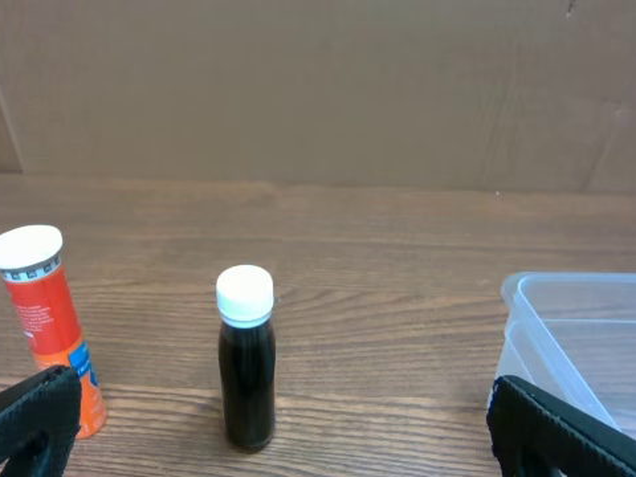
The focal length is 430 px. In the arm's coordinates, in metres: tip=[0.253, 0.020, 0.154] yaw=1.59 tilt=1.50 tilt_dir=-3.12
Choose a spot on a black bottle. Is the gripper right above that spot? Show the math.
Black bottle: at (249, 357)
Spot straight below the gripper: below the picture
Gap right in the picture ≈ -0.015 m
Gap up in the picture ≈ 0.094 m
Picture right, in the arm's axes = (cos(yaw), sin(yaw)) = (cos(1.59), sin(1.59)) = (-0.019, 1.000)
Picture up, in the arm's axes = (-sin(yaw), cos(yaw)) = (-1.000, -0.019)
Move = gap right × picture right + gap up × picture up = -0.015 × (-0.019, 1.000) + 0.094 × (-1.000, -0.019) = (-0.094, -0.017) m
Goal = tip + move = (0.253, 0.020) + (-0.094, -0.017) = (0.159, 0.003) m
Distance to move = √((-0.094)² + (-0.017)²) = 0.096 m
Lined up (within 0.02 m)? 0.096 ≥ 0.02, so no
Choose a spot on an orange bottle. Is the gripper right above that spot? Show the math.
Orange bottle: at (47, 329)
Spot straight below the gripper: below the picture
Gap right in the picture ≈ -0.119 m
Gap up in the picture ≈ 0.100 m
Picture right, in the arm's axes = (cos(yaw), sin(yaw)) = (cos(1.59), sin(1.59)) = (-0.019, 1.000)
Picture up, in the arm's axes = (-sin(yaw), cos(yaw)) = (-1.000, -0.019)
Move = gap right × picture right + gap up × picture up = -0.119 × (-0.019, 1.000) + 0.100 × (-1.000, -0.019) = (-0.098, -0.121) m
Goal = tip + move = (0.253, 0.020) + (-0.098, -0.121) = (0.155, -0.101) m
Distance to move = √((-0.098)² + (-0.121)²) = 0.156 m
Lined up (within 0.02 m)? 0.156 ≥ 0.02, so no
